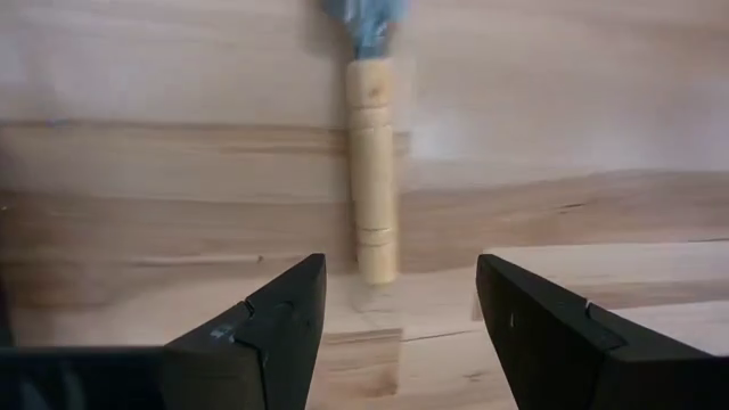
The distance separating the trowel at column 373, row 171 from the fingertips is 6.0 centimetres.
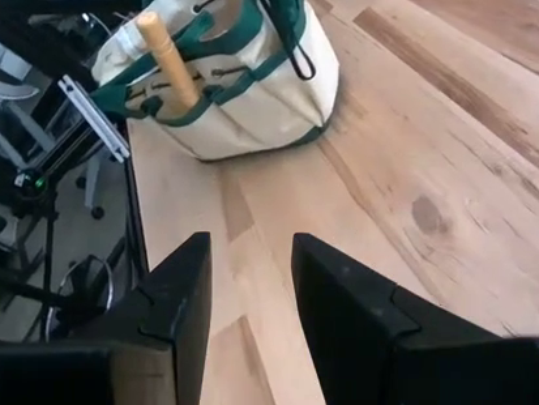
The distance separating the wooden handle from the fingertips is 22.8 centimetres.
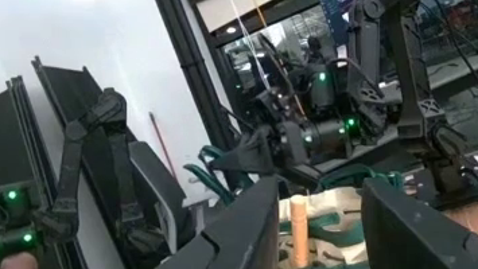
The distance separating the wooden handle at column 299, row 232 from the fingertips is 37.4 centimetres.
